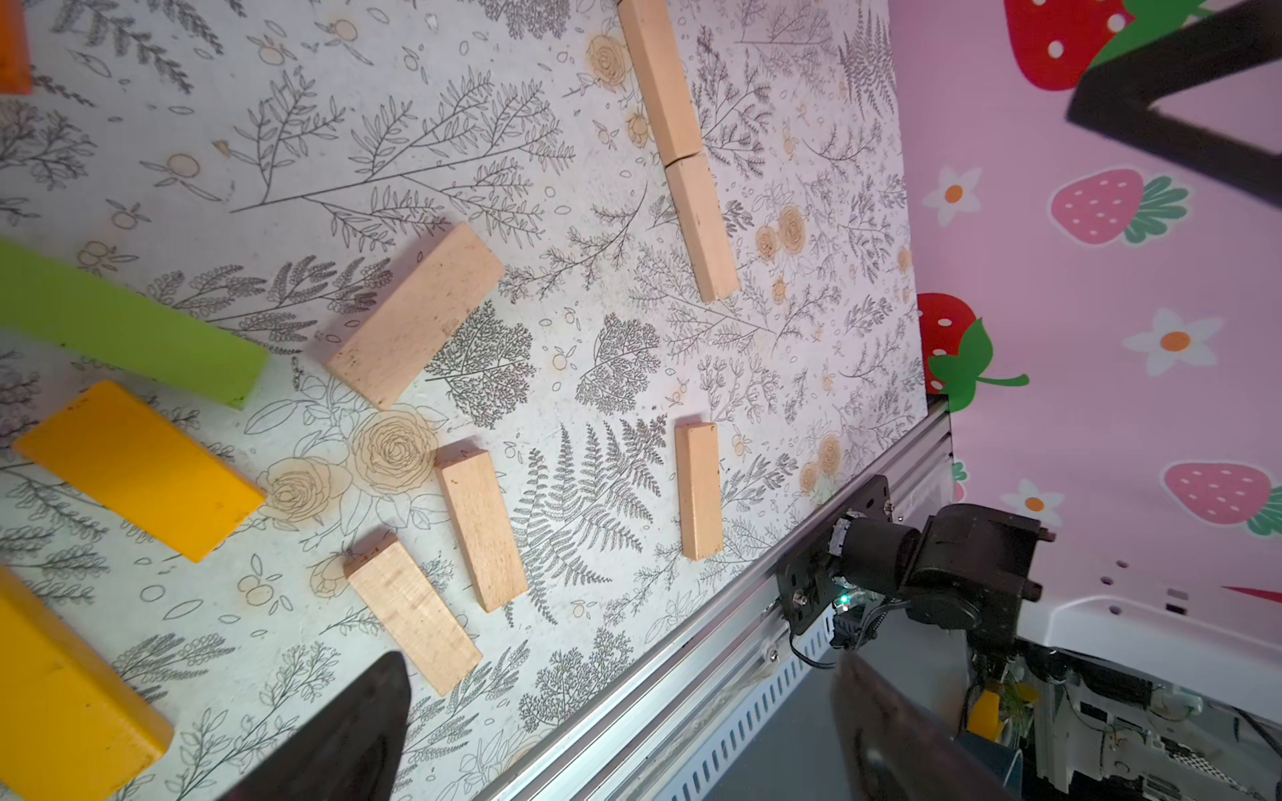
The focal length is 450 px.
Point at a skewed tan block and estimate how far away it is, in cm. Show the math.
Position in the image: (420, 315)
Edge pixels: (354, 389), (484, 244)
Apparent span = sqrt((484 - 354)^2 + (389 - 244)^2) = 195 px
True span ≈ 8.7 cm
Depth = focal length * true span / apparent span = 450 * 8.7 / 195 = 20.1 cm
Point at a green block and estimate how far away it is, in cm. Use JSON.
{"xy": [149, 352], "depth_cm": 15.6}
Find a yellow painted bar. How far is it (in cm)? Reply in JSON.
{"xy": [109, 446], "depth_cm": 15.0}
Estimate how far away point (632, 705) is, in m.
0.303
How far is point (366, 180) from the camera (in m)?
0.202
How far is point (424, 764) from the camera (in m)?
0.224
